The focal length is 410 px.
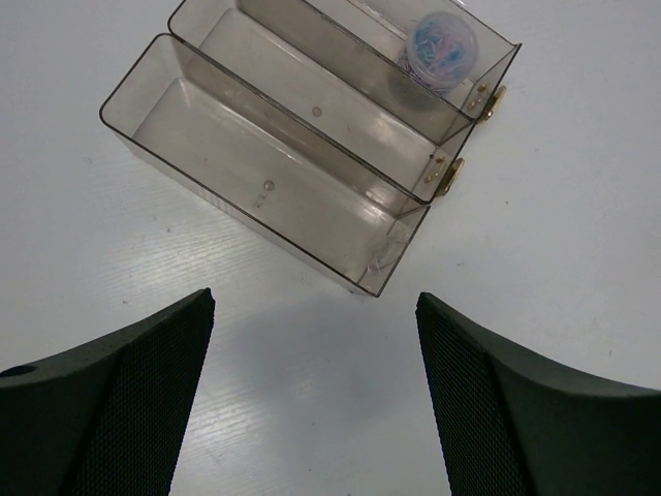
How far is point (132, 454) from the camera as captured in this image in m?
0.09

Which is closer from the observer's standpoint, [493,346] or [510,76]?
[493,346]

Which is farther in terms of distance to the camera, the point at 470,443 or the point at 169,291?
the point at 169,291

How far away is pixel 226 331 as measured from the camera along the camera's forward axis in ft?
1.06

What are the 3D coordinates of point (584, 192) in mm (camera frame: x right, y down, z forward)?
(252, -57, 395)

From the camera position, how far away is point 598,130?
40.4 centimetres

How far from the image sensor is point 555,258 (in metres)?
0.38

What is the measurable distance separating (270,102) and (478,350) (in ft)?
0.81

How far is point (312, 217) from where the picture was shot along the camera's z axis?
34.3 centimetres

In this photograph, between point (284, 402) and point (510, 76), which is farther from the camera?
point (510, 76)

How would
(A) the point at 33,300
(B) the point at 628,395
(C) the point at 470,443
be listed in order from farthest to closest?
1. (A) the point at 33,300
2. (C) the point at 470,443
3. (B) the point at 628,395

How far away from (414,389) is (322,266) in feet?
0.46

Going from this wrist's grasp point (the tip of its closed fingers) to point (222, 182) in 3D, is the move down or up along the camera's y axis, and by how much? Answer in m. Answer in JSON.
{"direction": "up", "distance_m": 0.074}

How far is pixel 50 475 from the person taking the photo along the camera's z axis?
0.07m

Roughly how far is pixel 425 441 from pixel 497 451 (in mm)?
300

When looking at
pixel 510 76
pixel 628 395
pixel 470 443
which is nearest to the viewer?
pixel 628 395

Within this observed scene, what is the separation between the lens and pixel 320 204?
0.34 m

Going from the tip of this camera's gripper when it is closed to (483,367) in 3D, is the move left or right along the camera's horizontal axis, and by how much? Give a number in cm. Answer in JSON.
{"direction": "right", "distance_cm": 3.8}

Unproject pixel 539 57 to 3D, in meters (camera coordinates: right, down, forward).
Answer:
(0.210, -0.193, 0.399)

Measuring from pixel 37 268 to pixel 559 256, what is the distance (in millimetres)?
449

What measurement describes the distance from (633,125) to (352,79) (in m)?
0.30

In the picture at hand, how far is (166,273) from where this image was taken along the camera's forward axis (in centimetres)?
31.9

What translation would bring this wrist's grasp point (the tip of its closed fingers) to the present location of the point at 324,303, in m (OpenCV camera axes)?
(0.002, 0.026, 0.191)

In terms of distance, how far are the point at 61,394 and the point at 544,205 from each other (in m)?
0.41

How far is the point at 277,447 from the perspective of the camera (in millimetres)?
323

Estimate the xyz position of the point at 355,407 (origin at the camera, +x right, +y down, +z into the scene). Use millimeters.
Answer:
(22, 131, 337)

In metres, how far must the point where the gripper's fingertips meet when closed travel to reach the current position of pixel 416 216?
0.17
